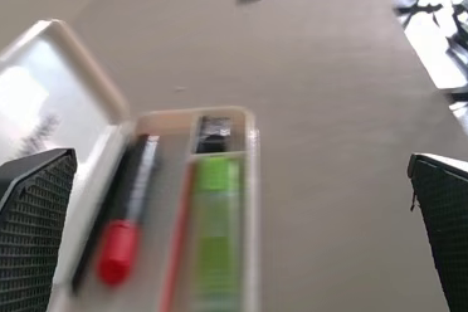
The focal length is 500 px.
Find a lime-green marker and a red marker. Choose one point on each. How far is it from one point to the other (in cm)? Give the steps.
Lime-green marker: pixel (217, 204), depth ≈ 28.6 cm
Red marker: pixel (122, 233), depth ≈ 26.5 cm
Offset across the image ≈ 5.2 cm
Depth offset = 28.6 − 26.5 = 2.1 cm
Total distance = √(offset across the image² + depth offset²) = √(5.2² + 2.1²) = 5.6 cm
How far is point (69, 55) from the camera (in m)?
0.322
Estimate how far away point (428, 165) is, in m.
0.096
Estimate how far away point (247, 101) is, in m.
0.421
